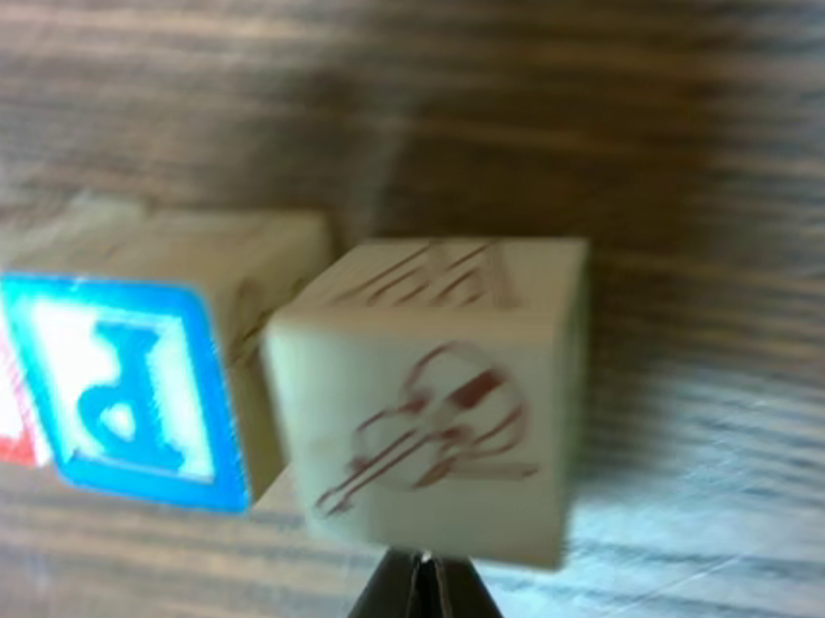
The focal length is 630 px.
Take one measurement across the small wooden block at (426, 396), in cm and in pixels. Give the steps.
Real size ≈ 3.8 cm
Opposite edges: (426, 242), (426, 549)
Size in pixels = 549 − 242 = 307 px
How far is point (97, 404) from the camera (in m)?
0.076
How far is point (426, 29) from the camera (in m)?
0.075
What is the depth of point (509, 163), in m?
0.079
